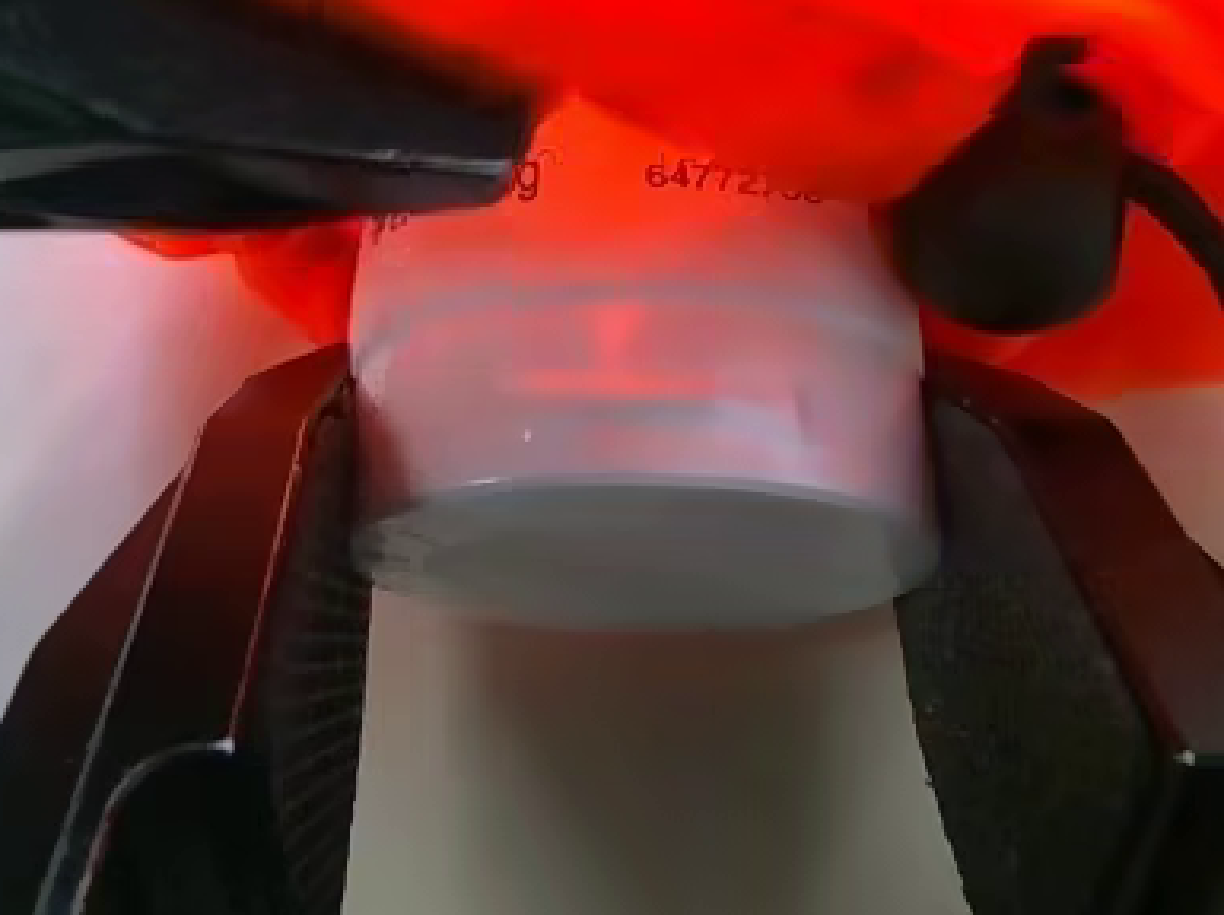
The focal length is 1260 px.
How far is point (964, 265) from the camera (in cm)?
7.7
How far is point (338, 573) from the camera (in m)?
0.08
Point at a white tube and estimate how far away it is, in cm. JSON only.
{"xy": [621, 430], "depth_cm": 7.1}
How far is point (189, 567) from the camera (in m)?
0.07
